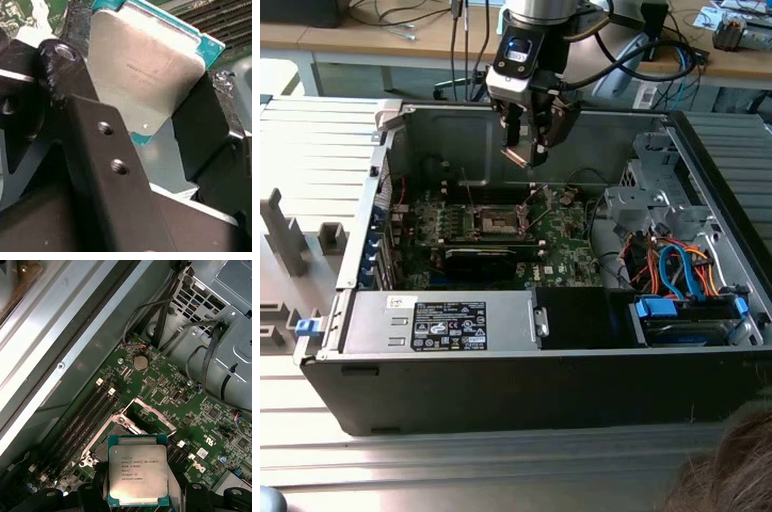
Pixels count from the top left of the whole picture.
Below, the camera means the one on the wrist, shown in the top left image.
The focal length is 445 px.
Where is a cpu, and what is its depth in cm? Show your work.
Location: (146, 71)
Edge pixels: (90, 18), (185, 96)
Size in the image = √((185 - 90)² + (96 - 18)²) = 123 px
True size ≈ 4.3 cm
Distance = focal length × true size / size in the image = 445 × 4.3 / 123 = 15.6 cm
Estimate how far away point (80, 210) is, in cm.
7.5
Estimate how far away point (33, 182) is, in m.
0.098
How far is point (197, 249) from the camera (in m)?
0.080
